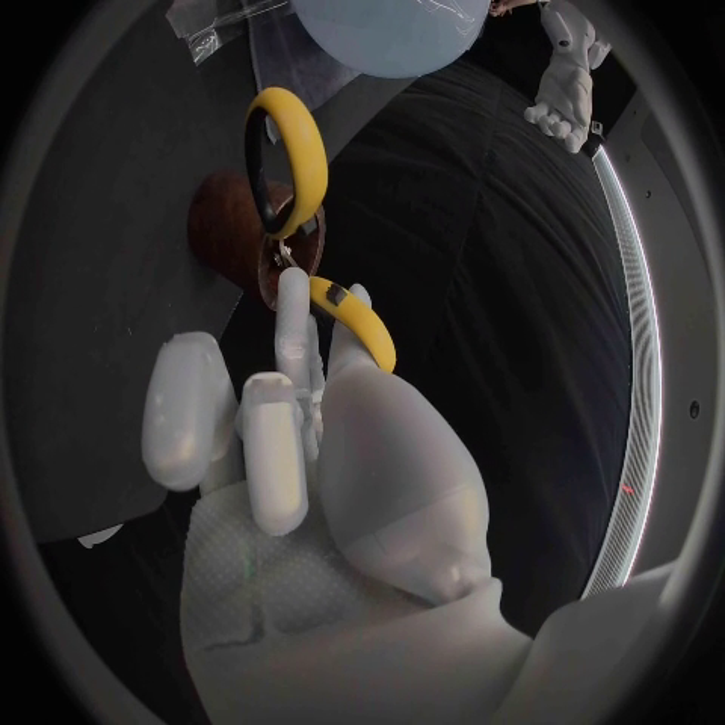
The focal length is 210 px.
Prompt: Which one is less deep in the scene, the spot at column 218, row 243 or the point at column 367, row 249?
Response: The spot at column 218, row 243

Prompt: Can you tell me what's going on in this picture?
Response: A pale robotic hand is reaching toward a yellow-handled tool standing in a brown container, with another robotic hand visible in the upper right.

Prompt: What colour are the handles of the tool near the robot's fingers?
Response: The handles are yellow with some black parts.

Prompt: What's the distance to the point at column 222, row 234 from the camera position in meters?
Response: Approximately 0.12 meters

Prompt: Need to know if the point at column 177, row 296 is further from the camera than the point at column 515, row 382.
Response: Nope

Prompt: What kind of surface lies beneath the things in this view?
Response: There is a dark grey surface on the left, with black fabric beside it.

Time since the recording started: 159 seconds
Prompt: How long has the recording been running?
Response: 159 seconds

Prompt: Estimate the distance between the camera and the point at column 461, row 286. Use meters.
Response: Approximately 0.63 meters

